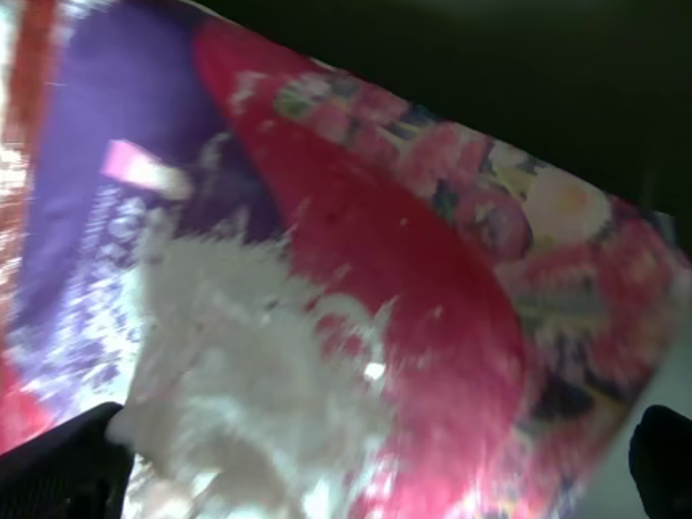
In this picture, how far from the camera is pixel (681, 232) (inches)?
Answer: 4.5 inches
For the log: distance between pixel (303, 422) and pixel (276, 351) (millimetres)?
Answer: 12 millimetres
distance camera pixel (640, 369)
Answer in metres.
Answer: 0.078 metres
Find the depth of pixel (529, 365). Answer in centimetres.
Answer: 7.9 centimetres
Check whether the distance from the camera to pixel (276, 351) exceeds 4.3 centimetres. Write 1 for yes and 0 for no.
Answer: 1
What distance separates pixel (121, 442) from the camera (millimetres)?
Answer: 94 millimetres
